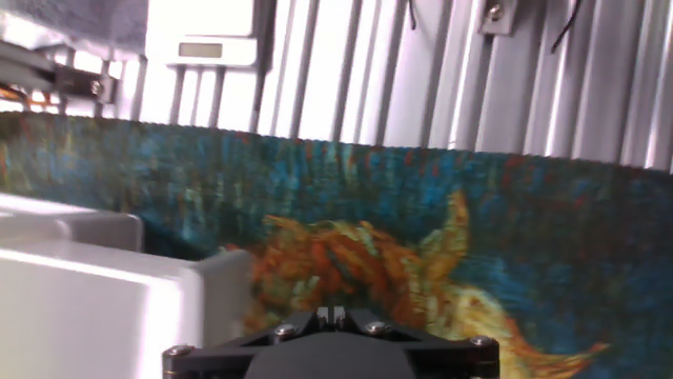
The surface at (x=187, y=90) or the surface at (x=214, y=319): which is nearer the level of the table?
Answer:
the surface at (x=187, y=90)
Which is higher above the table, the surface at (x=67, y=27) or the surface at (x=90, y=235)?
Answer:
the surface at (x=90, y=235)
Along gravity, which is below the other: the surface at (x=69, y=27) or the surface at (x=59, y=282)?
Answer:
the surface at (x=69, y=27)
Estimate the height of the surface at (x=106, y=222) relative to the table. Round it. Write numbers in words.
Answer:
five centimetres
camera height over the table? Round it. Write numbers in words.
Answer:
forty-two centimetres
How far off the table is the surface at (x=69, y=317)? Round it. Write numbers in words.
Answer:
fourteen centimetres
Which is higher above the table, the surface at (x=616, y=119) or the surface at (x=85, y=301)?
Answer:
the surface at (x=85, y=301)
